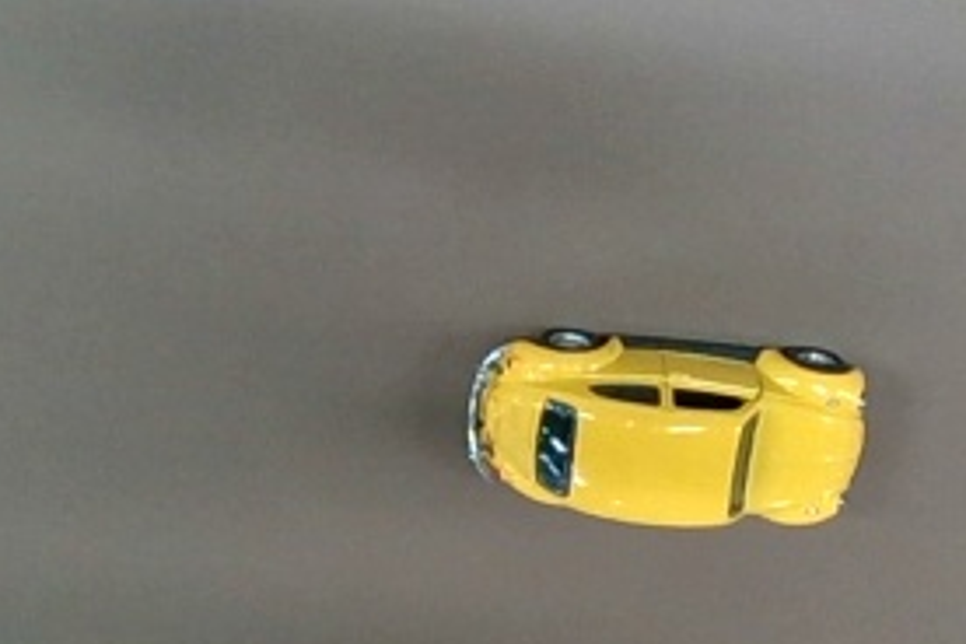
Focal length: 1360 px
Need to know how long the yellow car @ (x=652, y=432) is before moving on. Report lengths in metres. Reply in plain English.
End to end, the yellow car @ (x=652, y=432) spans about 0.106 m.
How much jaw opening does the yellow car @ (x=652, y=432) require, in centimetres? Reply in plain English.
The yellow car @ (x=652, y=432) measures 4.9 cm across.
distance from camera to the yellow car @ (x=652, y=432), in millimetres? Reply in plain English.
In this image, the depth of the yellow car @ (x=652, y=432) is roughly 353 mm.
